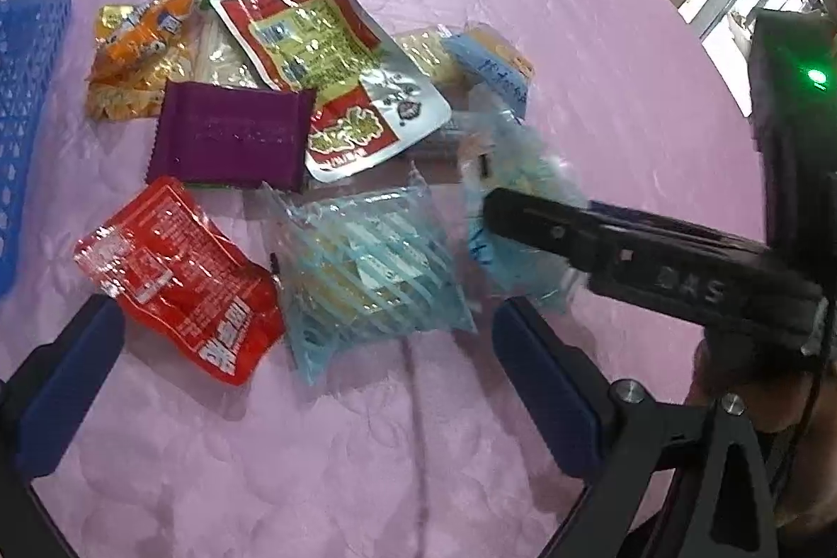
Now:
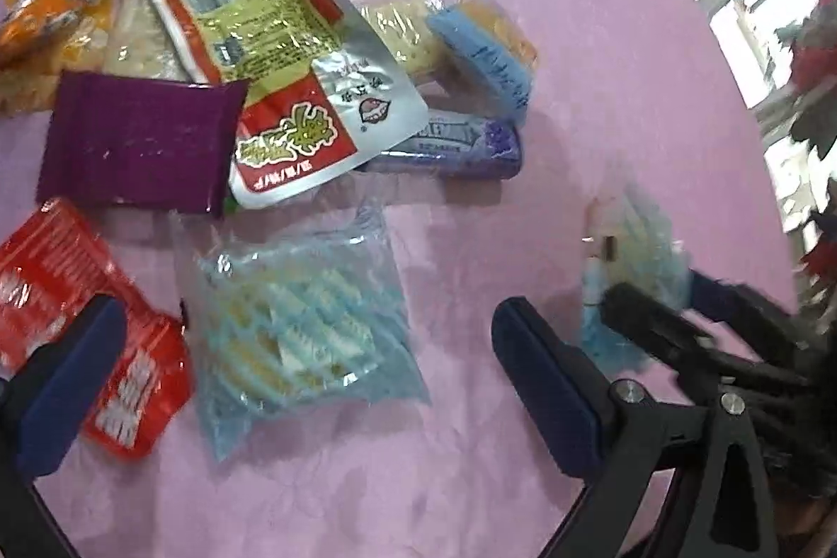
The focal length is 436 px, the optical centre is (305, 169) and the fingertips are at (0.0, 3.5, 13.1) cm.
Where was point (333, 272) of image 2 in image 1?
[395, 216]
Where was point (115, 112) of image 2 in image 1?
[211, 113]
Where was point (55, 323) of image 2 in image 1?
[163, 276]
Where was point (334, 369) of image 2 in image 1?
[402, 287]
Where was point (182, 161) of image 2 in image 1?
[268, 148]
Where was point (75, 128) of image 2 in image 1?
[178, 125]
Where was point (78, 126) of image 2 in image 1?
[181, 123]
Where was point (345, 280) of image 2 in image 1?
[404, 221]
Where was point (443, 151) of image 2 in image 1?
[464, 140]
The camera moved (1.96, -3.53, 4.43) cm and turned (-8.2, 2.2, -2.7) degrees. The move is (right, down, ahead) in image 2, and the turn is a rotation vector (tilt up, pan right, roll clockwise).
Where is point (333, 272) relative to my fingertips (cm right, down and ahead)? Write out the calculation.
In image 1: (395, 216)
Lens distortion: small
Without the rotation = (395, 216) rotated by (8.2, -2.2, 2.7) degrees = (376, 157)
Disparity in y = 157 - 272 = -115 px
Pixels from centre = 157 - 169 = -12 px
Depth = (focal length · move down - pixels from centre · move ahead) / disparity = (436 · (-3.53) - (-12) · 4.43) / (-115) = (-1539.08 - (-53.16)) / (-115) = -1485.92 / (-115) = 12.9 cm
Right of the camera = (x - centre x) · depth / focal length = (333 - 305) · 12.9 / 436 = 0.8 cm
Down from the camera = (y - centre y) · depth / focal length = (272 - 169) · 12.9 / 436 = 3.0 cm
Offset = (right, down, depth) - fingertips = (0.8, 3.0, 12.9) - (0.0, 3.5, 13.1) = (0.8, -0.5, -0.2) cm
Would the fingertips close on that exact spot? yes
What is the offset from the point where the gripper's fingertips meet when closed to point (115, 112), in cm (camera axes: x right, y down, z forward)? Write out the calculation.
In image 1: (211, 113)
Lens distortion: too large to triangulate
Estimated depth ≈ 13.7 cm
Right of the camera ≈ -6.4 cm
Down from the camera ≈ -1.9 cm
Offset = (right, down, depth) - fingertips = (-6.4, -1.9, 13.7) - (0.0, 3.5, 13.1) = (-6.4, -5.4, 0.6) cm
Would the fingertips close on that exact spot? no
